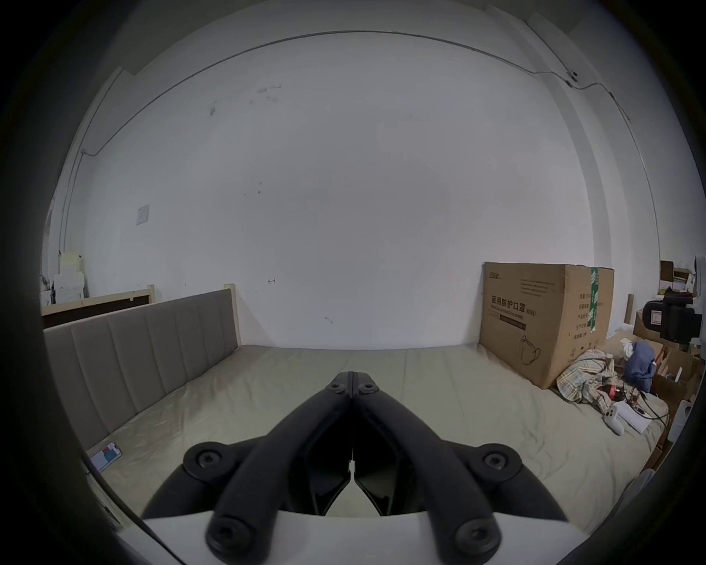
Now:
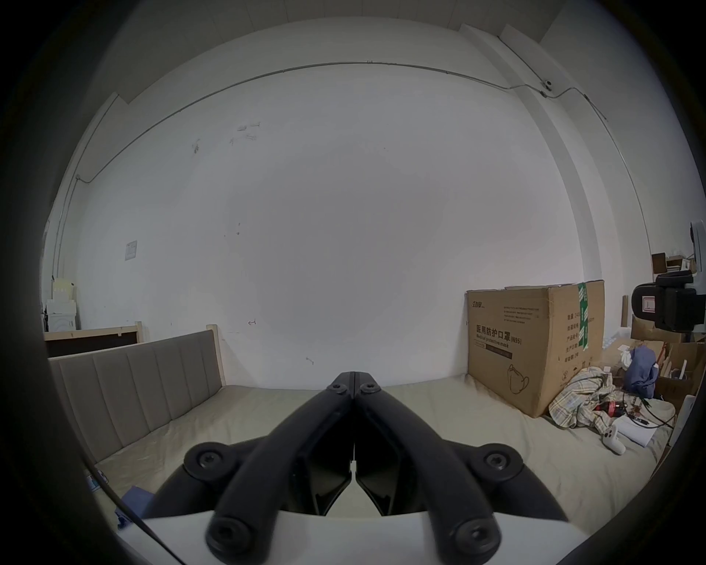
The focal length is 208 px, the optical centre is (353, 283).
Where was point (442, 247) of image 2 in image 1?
[464, 216]
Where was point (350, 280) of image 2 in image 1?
[373, 241]
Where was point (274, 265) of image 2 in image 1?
[296, 224]
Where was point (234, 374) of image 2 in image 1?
[251, 333]
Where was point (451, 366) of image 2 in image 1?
[464, 334]
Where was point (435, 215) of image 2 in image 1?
[459, 185]
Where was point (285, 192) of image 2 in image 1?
[309, 152]
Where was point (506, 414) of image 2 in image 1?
[517, 382]
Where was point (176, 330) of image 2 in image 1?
[191, 292]
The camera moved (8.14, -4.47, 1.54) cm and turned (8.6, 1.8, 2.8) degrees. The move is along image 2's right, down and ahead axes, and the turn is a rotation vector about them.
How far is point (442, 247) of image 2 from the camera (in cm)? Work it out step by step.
In image 1: (464, 216)
Lens distortion: too large to triangulate
Depth by eye ≈ 112.2 cm
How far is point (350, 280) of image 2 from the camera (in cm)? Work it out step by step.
In image 1: (373, 241)
Lens distortion: small
With the camera's turn undone = (373, 241) rotated by (-8.6, -1.8, -2.8) degrees = (365, 272)
Disparity in x = 365 - 350 = 15 px
Pixels from centre = 365 - 353 = 12 px
Depth = (focal length · move right - pixels from centre · move ahead) / disparity = (208 · 8.14 - 12 · 1.54) / 15 = (1693.12 - 18.48) / 15 = 1674.64 / 15 = 111.6 cm
